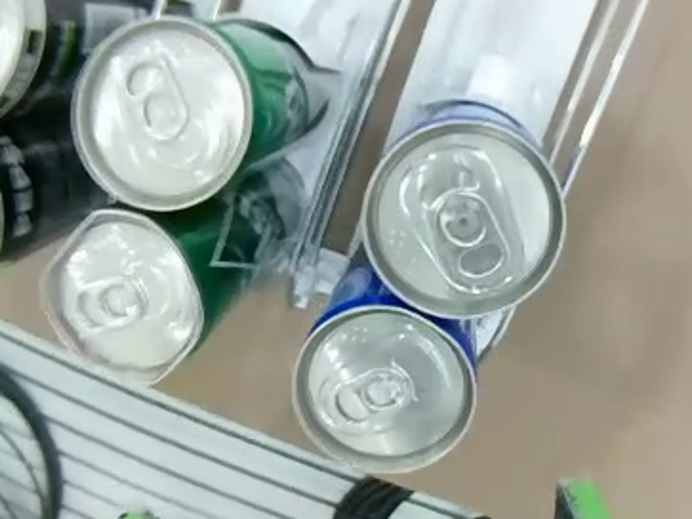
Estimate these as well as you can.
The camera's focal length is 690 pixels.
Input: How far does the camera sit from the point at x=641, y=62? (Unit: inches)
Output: Roughly 11.1 inches from the viewpoint.
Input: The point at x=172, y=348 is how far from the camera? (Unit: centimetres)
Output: It's roughly 19.1 centimetres from the lens.
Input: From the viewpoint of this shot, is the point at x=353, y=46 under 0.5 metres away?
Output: yes
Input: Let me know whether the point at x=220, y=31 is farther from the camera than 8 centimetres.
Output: yes
